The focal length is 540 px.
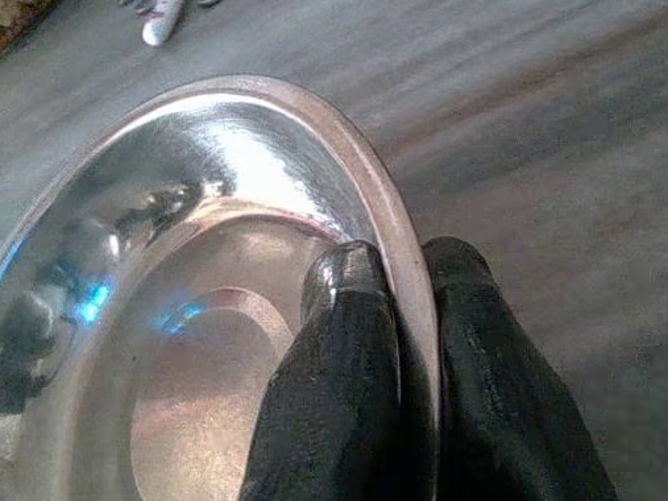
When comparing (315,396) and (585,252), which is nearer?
(315,396)

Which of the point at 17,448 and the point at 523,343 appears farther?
the point at 17,448

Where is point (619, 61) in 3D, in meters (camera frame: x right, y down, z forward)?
(0.067, -0.044, 0.121)

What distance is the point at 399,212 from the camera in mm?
84

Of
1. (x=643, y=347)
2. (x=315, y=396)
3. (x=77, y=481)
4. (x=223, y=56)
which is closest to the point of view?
(x=315, y=396)

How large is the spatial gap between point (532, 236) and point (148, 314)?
0.361 ft

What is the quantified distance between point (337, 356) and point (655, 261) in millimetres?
66

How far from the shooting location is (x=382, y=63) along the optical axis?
159 mm

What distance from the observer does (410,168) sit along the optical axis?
0.428 ft

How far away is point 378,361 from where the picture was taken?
0.06m

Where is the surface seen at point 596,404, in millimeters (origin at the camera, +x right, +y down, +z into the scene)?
(42, 24, 85)

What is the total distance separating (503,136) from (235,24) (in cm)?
14.2

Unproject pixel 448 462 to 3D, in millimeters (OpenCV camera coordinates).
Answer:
(13, 25, 63)

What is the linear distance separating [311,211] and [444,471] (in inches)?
3.36

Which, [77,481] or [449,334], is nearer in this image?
[449,334]

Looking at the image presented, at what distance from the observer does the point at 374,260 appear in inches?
3.29

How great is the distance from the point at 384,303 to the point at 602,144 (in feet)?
0.23

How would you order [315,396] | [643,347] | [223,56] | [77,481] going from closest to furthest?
[315,396], [643,347], [77,481], [223,56]

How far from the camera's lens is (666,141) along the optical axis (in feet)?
0.35

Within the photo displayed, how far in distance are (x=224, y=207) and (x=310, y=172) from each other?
3.9 cm

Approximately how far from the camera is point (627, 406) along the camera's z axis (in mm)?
84

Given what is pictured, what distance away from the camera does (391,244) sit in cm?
8.1

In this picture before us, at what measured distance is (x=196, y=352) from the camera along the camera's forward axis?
145mm
